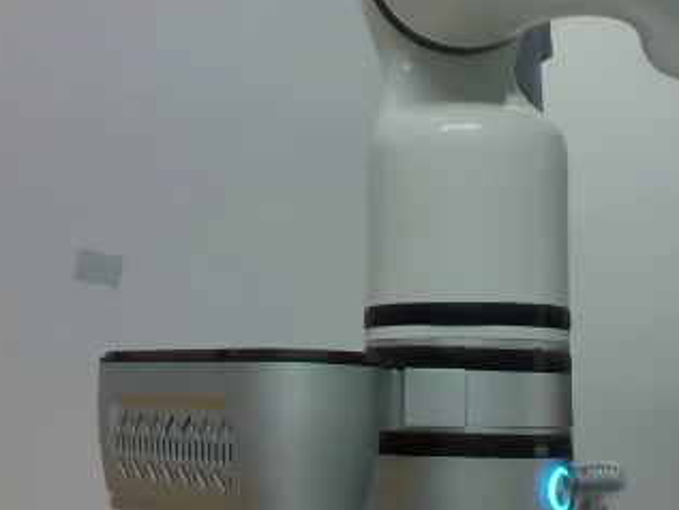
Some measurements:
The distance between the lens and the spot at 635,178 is 2492 mm.
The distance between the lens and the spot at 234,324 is 798 mm.
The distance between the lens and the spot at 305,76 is 792 mm.
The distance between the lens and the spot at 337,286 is 794 mm.
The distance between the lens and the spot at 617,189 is 2495 mm.
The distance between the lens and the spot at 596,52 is 2482 mm.
